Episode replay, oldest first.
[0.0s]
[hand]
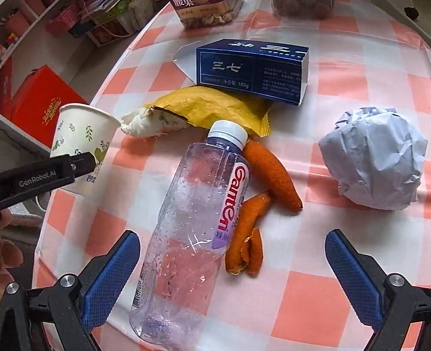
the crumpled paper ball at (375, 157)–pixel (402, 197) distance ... 1.4 in
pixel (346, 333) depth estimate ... 4.8 in
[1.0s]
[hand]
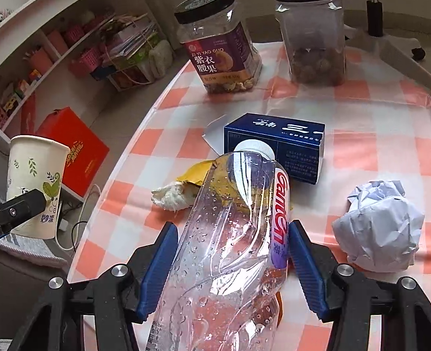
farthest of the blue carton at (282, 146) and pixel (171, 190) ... pixel (171, 190)
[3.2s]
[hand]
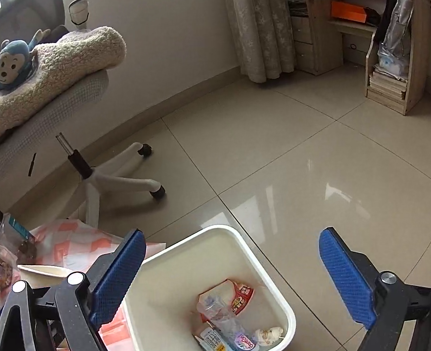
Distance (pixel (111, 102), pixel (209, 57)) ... 24.9 in
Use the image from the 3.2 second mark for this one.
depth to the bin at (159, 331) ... 13.1 in
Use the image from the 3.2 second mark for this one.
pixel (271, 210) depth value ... 26.6 in
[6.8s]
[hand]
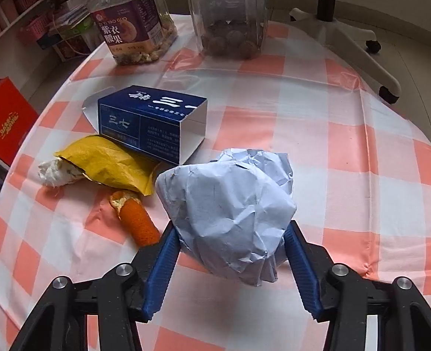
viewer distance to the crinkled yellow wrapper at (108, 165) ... 8.1 in
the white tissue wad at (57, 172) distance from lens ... 8.4 in
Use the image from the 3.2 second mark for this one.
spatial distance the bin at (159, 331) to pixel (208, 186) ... 21.5 in
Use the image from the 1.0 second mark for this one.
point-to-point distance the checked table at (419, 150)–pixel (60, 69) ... 58.9 in
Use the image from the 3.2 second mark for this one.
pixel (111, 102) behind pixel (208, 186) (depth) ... 13.4 in
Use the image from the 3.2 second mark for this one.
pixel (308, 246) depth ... 22.0 in
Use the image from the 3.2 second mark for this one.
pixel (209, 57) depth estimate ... 49.3 in
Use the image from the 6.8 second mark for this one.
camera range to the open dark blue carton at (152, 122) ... 7.3 in
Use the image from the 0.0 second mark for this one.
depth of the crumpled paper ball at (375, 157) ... 4.3 in
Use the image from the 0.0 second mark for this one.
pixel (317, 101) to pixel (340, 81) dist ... 1.6 in
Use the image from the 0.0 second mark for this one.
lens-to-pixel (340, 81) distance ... 7.9 in
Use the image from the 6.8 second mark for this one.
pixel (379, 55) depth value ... 24.9 in
